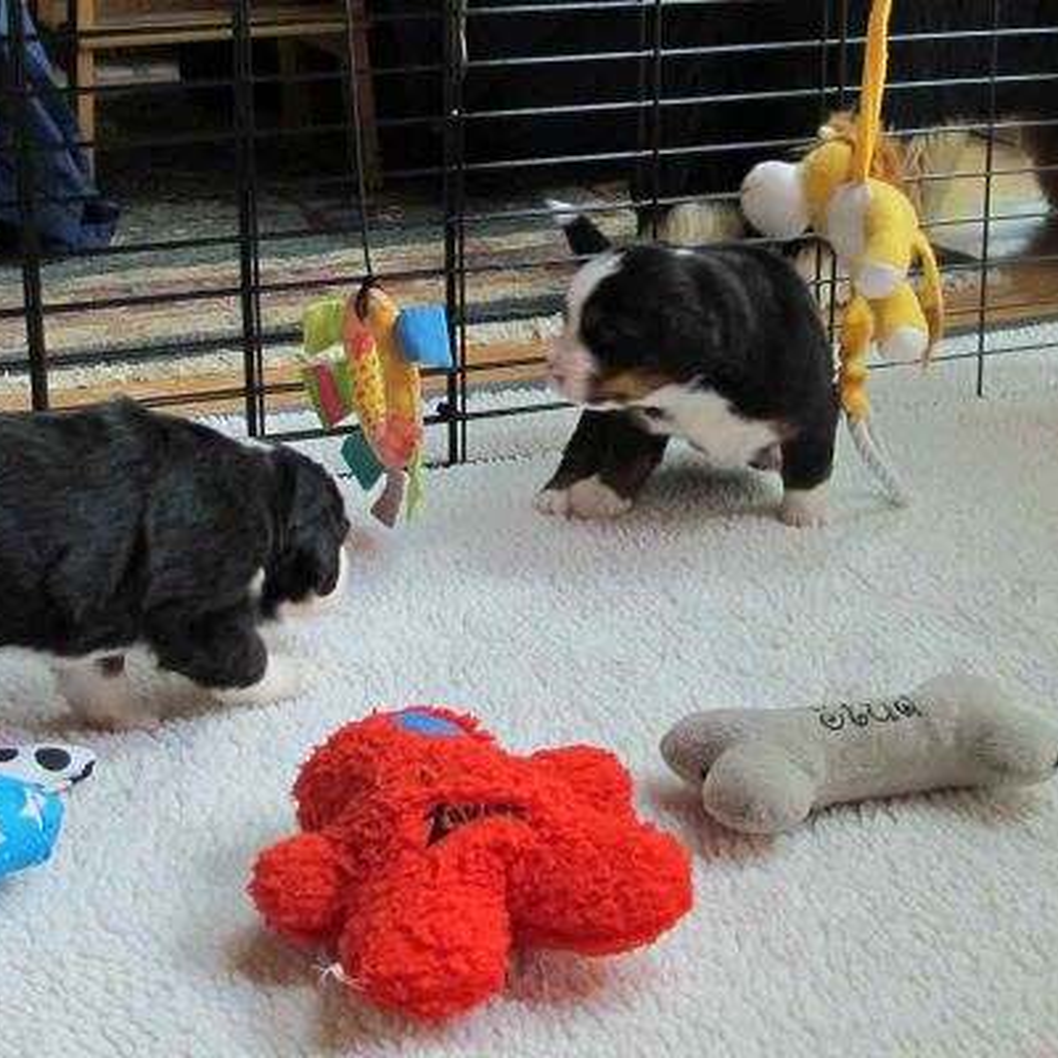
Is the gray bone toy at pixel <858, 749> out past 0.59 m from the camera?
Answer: yes
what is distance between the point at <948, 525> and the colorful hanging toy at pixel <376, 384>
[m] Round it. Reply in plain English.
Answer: It comes to 0.4 m.
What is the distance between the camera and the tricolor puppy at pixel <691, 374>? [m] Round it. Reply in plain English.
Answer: About 1.8 m.
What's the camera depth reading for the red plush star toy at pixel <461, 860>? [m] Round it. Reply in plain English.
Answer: It's 1.3 m away.
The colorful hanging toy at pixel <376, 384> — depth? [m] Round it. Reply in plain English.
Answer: Somewhere near 1.7 m.
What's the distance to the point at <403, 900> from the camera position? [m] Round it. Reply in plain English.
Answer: The camera is 1.3 m from the point at <403, 900>.
